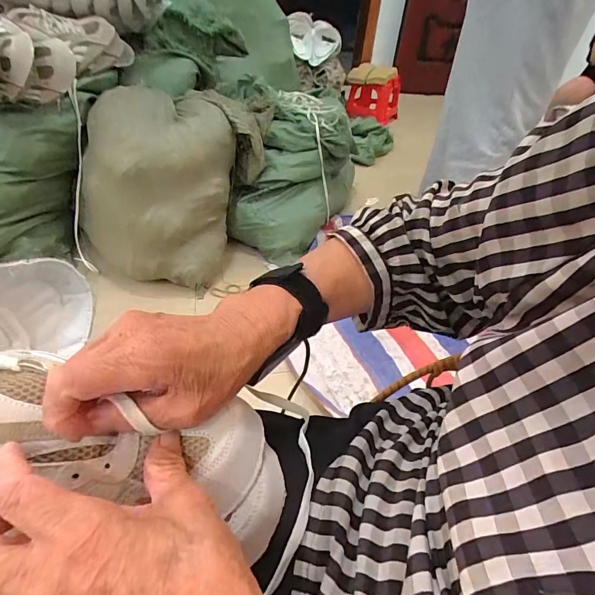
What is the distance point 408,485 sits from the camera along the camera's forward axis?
10.10 inches

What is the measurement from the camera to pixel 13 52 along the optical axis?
0.806 m

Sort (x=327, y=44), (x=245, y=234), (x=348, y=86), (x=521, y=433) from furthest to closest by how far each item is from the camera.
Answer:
1. (x=348, y=86)
2. (x=327, y=44)
3. (x=245, y=234)
4. (x=521, y=433)

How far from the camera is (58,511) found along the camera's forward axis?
6.43 inches

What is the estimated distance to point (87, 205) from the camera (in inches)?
42.25

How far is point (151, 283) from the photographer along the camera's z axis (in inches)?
42.12

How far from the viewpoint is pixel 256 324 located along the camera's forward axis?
26.0cm

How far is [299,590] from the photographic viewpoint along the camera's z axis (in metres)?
0.254

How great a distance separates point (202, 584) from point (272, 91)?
1.256m

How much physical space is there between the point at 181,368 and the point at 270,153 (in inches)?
40.07

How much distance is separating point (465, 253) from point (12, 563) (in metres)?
0.305

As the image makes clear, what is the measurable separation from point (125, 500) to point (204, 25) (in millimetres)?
1360

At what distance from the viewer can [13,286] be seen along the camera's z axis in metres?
0.371

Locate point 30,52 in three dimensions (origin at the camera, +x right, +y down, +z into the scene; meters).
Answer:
(-0.570, -0.523, 0.805)

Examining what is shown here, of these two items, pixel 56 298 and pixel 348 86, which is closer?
pixel 56 298

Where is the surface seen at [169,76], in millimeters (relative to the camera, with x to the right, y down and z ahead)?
(-371, -642, 1098)

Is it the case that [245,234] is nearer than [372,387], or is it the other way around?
[372,387]

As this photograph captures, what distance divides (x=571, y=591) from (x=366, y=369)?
0.798 m

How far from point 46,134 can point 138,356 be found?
3.507 ft

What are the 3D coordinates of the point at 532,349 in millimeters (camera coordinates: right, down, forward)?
(112, 25, 183)

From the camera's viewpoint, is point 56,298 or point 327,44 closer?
point 56,298

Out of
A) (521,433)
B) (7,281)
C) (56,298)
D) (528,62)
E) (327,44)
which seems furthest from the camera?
(327,44)

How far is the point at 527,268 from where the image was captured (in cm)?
22.0
